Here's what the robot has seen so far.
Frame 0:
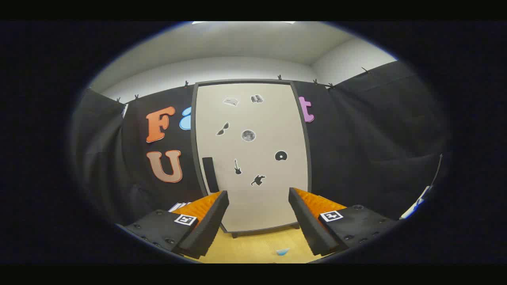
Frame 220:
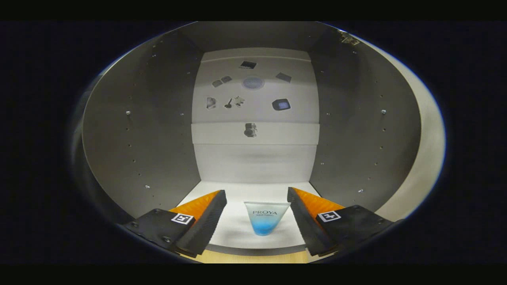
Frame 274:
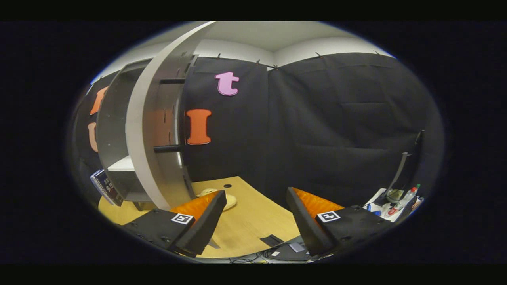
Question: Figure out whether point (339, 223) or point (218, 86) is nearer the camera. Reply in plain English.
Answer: Comparing how far point (218, 86) and point (339, 223) are from the camera, the nearer is point (339, 223).

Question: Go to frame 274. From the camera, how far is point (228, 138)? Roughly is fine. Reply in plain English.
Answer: From the lens, point (228, 138) is about 106 cm away.

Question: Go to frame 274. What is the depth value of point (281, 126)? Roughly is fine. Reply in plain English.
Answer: Point (281, 126) has a depth from the camera of 123 cm.

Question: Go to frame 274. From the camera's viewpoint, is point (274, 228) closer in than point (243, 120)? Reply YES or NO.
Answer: YES

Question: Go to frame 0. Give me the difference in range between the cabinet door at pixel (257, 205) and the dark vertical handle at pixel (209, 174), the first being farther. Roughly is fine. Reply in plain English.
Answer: Taking the dark vertical handle at pixel (209, 174) as the reference, the cabinet door at pixel (257, 205) is farther away by 6 cm.

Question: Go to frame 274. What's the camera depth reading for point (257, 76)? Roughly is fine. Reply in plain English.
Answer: The range from the camera to point (257, 76) is 116 cm.

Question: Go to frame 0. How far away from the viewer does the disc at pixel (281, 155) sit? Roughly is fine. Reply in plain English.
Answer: The scene depth at the disc at pixel (281, 155) is 46 cm.

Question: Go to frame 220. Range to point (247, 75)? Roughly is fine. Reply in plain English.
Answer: Point (247, 75) appears at a camera distance of 32 cm.

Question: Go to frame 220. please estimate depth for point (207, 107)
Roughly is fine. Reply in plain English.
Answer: In camera coordinates, point (207, 107) has a depth of 34 cm.

